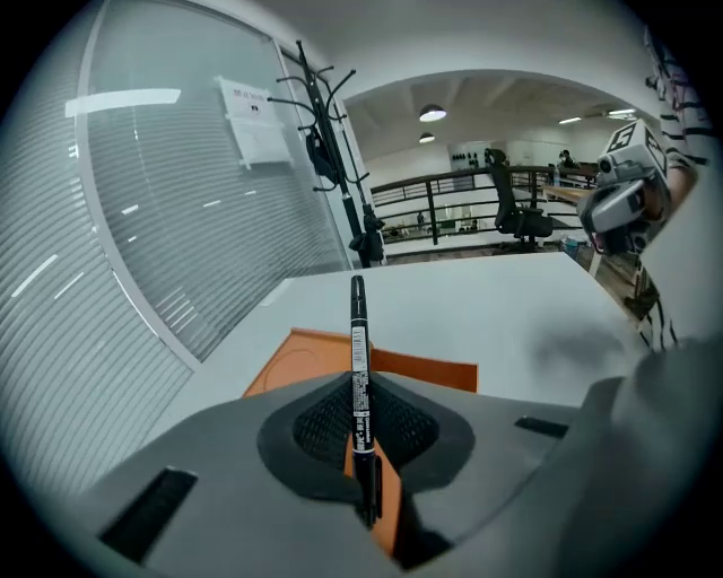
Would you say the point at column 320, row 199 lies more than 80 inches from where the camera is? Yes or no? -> No
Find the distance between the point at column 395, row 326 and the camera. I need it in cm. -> About 32.2 centimeters
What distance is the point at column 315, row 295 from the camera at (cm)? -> About 51.0 centimeters
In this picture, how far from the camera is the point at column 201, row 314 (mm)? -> About 403 millimeters
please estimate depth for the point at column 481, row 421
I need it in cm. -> About 4.2 centimeters
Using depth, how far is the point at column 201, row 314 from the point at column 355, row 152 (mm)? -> About 2059 millimeters
